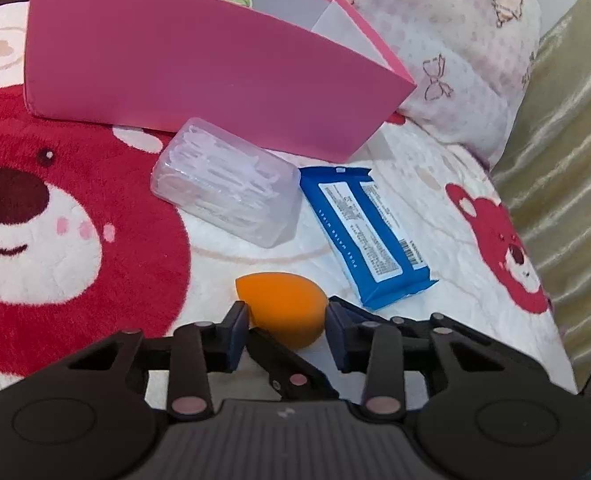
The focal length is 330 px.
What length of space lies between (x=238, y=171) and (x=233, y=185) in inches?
0.53

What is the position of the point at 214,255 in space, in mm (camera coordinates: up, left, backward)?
(-10, 48, -193)

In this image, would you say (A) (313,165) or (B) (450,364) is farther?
(A) (313,165)

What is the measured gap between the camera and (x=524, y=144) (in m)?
0.717

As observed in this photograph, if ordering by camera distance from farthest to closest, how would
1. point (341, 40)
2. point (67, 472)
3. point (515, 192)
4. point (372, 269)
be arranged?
point (515, 192), point (341, 40), point (372, 269), point (67, 472)

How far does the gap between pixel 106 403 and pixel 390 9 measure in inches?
19.72

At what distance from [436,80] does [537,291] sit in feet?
1.162

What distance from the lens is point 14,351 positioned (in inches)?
3.97

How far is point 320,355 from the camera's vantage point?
0.181m

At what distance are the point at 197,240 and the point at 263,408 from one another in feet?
0.480

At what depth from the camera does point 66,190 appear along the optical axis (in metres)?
0.158

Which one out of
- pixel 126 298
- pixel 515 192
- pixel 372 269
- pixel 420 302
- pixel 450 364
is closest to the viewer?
pixel 450 364

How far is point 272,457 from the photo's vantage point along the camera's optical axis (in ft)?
0.156

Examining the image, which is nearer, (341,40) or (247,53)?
(247,53)

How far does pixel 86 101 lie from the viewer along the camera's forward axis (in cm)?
17.1

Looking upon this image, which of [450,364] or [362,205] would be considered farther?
[362,205]

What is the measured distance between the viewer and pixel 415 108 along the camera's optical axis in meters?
0.453

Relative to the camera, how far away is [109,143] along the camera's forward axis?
0.623 ft

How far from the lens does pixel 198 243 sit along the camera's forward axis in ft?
0.631

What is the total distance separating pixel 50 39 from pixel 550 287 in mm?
925

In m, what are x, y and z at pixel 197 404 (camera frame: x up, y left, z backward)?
(-0.035, 0.020, -0.061)

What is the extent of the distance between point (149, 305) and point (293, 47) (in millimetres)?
173

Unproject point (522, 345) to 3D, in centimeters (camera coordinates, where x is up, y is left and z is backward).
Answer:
(-12.6, -27.0, -30.9)
